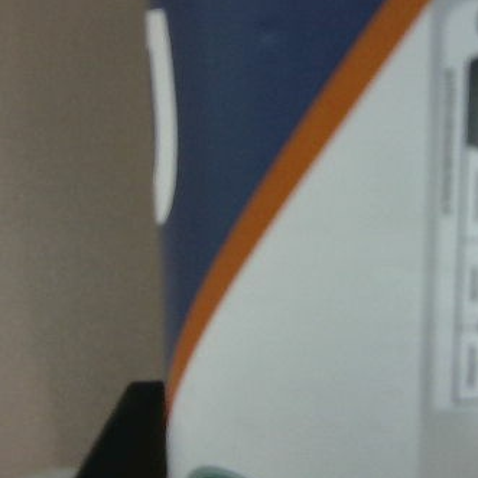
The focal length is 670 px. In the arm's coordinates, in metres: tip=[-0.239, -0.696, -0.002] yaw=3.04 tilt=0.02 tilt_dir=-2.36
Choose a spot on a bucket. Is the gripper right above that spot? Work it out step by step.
Bucket: at (399, 165)
Where the gripper would land: (364, 392)
Error right in the image ≈ -0.002 m
Error up in the image ≈ 0.064 m
Image right, in the arm's axes = (cos(yaw), sin(yaw)) = (cos(3.04), sin(3.04)) = (-0.995, 0.101)
Image up, in the arm's axes = (-sin(yaw), cos(yaw)) = (-0.101, -0.995)
Move = error right · image right + error up · image up = -0.002 · (-0.995, 0.101) + 0.064 · (-0.101, -0.995) = (-0.004, -0.064) m
Target = tip + move = (-0.239, -0.696) + (-0.004, -0.064) = (-0.243, -0.760) m
Length of the move = √((-0.004)² + (-0.064)²) = 0.064 m
Lined up (within 0.02 m)? 0.064 ≥ 0.02, so no
